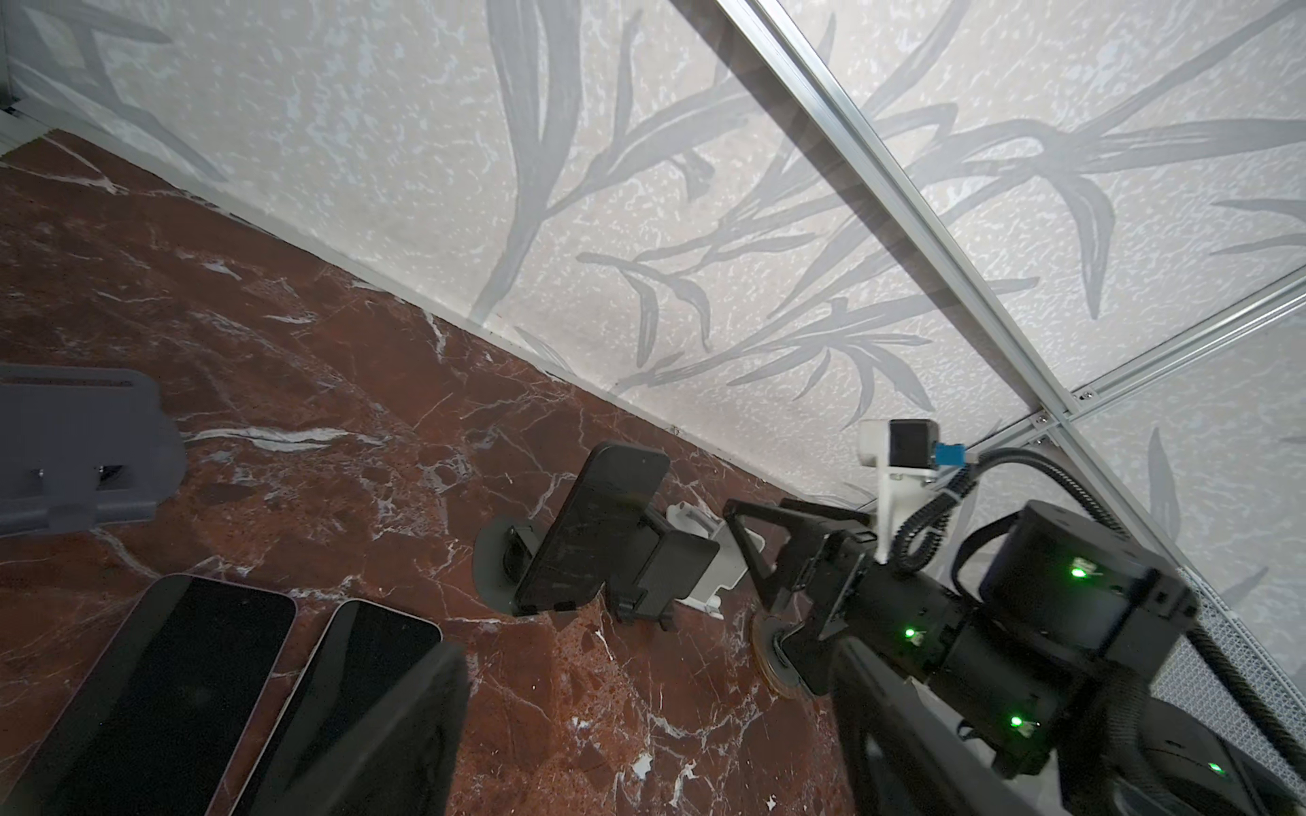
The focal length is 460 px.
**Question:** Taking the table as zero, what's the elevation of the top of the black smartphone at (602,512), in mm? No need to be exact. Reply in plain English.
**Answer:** Measured up from the table, the highest point of the black smartphone at (602,512) is at 162 millimetres.

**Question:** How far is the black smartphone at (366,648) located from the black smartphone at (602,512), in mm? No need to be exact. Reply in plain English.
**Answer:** The straight-line distance between the black smartphone at (366,648) and the black smartphone at (602,512) is 170 millimetres.

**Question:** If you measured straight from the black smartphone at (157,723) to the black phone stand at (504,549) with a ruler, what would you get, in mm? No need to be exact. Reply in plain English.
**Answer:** The estimated distance from the black phone stand at (504,549) to the black smartphone at (157,723) is 212 millimetres.

